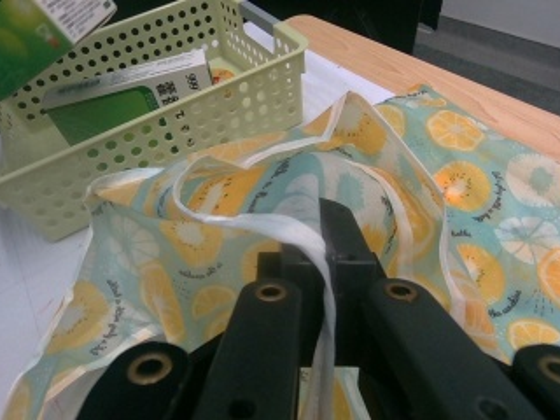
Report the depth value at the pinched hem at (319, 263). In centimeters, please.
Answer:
8.4 cm.
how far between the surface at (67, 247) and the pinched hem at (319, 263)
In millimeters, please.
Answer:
roughly 313 mm
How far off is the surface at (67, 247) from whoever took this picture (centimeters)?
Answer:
It's roughly 32.9 cm from the lens.
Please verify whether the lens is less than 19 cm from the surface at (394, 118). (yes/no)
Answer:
No.
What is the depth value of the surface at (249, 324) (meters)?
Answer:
Close to 0.063 m.
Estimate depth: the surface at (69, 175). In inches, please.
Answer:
Close to 11.6 in.
